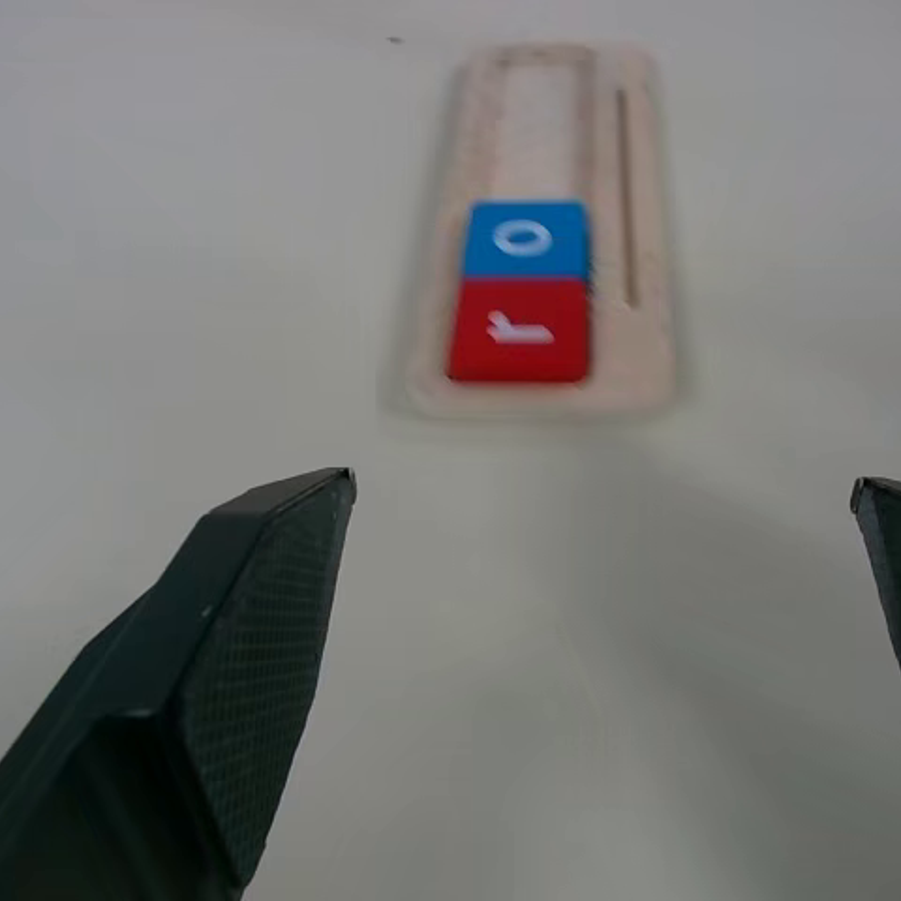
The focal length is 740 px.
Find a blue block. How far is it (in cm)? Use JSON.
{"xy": [520, 239], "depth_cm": 19.2}
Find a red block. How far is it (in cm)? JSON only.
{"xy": [520, 329], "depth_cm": 17.6}
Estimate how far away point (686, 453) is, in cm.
16.1
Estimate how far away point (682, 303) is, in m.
0.190
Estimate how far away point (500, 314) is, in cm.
17.8
